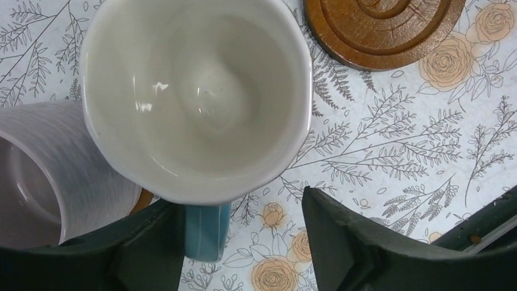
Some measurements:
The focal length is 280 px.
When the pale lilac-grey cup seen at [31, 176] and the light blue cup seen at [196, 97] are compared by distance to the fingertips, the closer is the light blue cup.
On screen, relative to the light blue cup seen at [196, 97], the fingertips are lower.
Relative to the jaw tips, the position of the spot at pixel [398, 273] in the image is lower.
